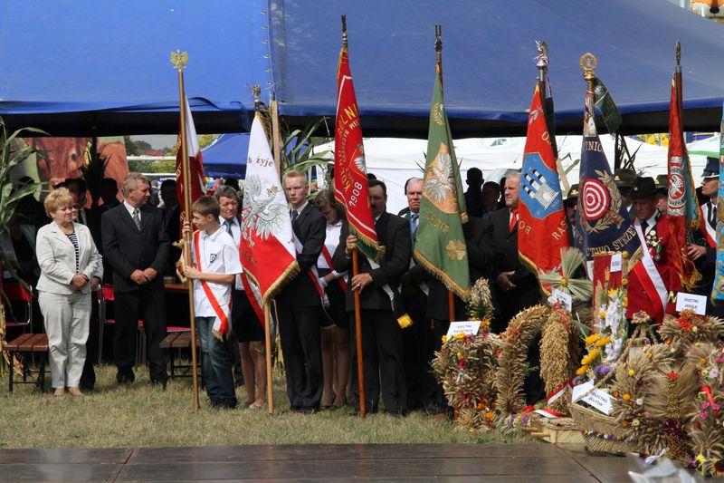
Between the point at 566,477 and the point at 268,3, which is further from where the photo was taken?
the point at 268,3

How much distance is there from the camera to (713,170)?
16904mm

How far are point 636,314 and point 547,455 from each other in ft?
5.95

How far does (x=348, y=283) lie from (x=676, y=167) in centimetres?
275

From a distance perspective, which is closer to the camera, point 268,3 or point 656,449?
point 656,449

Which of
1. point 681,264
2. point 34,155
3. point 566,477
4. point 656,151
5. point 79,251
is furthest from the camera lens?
point 656,151

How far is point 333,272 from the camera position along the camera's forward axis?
15.4 metres

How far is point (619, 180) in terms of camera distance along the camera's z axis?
16.5 metres

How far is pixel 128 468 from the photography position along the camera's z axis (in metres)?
10.9

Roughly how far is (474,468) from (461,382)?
7.85 ft

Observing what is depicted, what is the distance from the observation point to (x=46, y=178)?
2503cm

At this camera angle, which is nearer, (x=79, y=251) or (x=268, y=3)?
(x=79, y=251)

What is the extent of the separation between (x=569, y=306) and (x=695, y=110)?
7021 millimetres

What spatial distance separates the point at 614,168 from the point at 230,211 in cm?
731

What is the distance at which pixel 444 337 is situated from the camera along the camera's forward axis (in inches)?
532

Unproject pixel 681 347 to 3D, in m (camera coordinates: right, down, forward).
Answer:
(1.97, 0.65, 11.43)

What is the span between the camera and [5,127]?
19.9m

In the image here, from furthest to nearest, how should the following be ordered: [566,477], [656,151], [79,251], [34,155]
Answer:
1. [656,151]
2. [34,155]
3. [79,251]
4. [566,477]

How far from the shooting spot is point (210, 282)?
587 inches

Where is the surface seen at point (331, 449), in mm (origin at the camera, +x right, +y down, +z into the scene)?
(-195, 1333, 11886)

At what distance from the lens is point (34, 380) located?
1808 cm

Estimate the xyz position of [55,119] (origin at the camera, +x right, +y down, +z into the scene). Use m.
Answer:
(-3.37, -1.34, 20.34)

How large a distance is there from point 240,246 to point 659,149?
2405 centimetres
